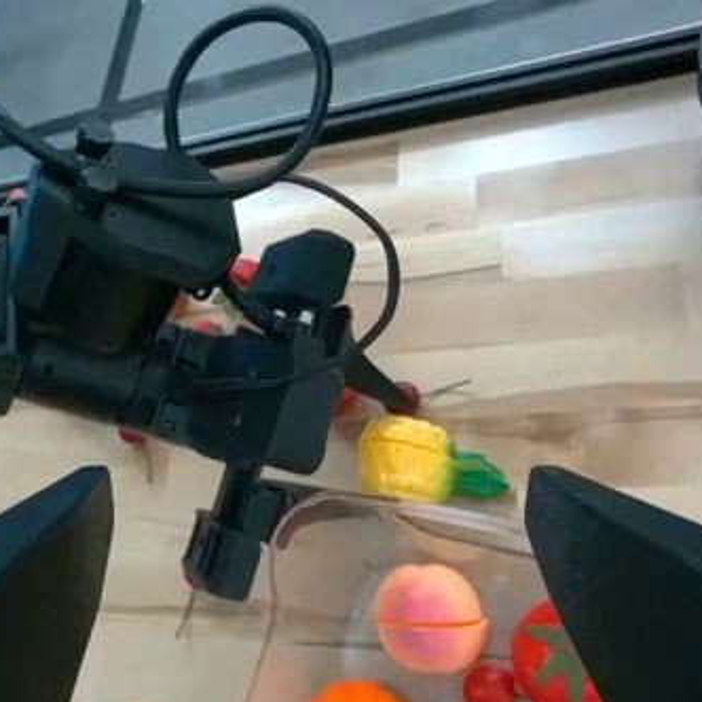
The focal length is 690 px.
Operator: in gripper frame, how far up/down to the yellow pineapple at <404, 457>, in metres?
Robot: 0.114 m down
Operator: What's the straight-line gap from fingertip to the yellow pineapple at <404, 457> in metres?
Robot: 0.268 m
